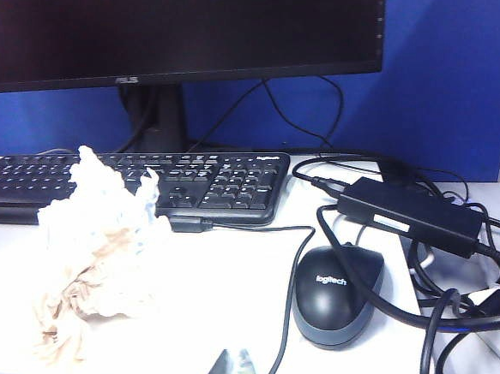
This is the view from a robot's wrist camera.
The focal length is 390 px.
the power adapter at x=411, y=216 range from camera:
0.36 m
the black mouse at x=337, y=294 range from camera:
0.25 m
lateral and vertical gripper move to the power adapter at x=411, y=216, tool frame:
Right 0.13 m and down 0.12 m
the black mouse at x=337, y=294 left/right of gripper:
Right
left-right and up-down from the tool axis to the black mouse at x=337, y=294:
Right 0.05 m and down 0.10 m
